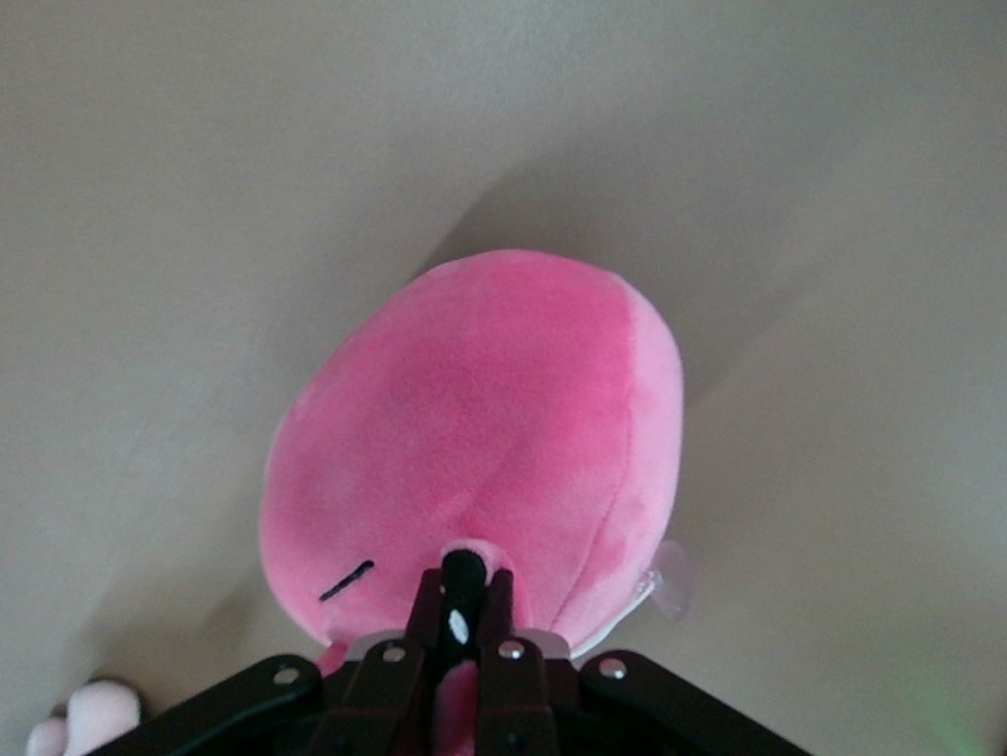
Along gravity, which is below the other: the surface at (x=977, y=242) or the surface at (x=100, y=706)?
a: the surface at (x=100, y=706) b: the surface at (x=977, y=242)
b
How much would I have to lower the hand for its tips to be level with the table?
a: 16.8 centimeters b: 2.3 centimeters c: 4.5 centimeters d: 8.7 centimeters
a
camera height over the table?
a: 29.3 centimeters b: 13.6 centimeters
a
